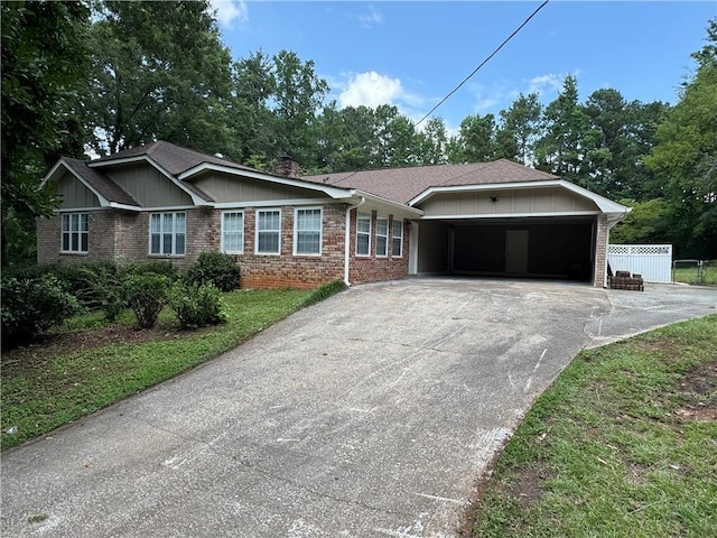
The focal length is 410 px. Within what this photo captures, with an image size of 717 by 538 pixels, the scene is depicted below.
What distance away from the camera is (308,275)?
1110 cm

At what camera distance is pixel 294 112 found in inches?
1462

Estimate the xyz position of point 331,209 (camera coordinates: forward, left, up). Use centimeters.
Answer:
(1077, 72, 156)

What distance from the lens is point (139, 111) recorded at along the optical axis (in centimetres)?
2242

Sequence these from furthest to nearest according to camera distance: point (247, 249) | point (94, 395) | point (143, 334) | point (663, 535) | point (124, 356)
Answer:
point (247, 249)
point (143, 334)
point (124, 356)
point (94, 395)
point (663, 535)

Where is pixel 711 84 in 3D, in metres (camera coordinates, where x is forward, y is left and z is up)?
(23.47, -20.10, 10.48)

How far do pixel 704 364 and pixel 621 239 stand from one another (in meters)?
28.4

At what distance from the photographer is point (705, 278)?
17.8 m

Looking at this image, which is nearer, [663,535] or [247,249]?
[663,535]

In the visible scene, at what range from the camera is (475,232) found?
2097cm

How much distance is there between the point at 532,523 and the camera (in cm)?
230

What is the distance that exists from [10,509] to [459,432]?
321cm

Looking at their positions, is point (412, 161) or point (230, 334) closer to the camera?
point (230, 334)

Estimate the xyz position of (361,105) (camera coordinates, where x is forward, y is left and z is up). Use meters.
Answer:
(44.53, -0.30, 17.59)

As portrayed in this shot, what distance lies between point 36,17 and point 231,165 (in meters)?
7.63

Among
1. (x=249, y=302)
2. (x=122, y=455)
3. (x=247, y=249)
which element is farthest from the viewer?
(x=247, y=249)

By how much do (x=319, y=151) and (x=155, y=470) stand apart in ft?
127

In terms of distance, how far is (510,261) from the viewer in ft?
68.1

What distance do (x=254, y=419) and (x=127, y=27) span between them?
9.94 metres

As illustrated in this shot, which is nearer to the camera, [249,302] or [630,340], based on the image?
[630,340]

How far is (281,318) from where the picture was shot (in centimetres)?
796

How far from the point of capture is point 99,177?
1488 centimetres

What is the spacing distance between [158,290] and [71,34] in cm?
399
